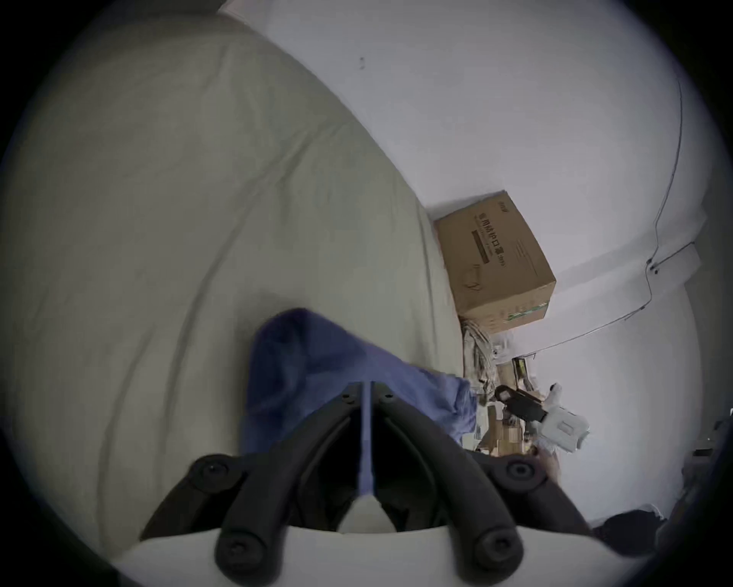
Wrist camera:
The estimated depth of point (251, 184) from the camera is 7.5 in.
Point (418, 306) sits 19.3 in from the camera.
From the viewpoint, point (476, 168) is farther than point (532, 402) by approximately 22.9 in.
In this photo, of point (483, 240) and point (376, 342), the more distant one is point (483, 240).
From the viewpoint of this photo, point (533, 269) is 31.0 in away.
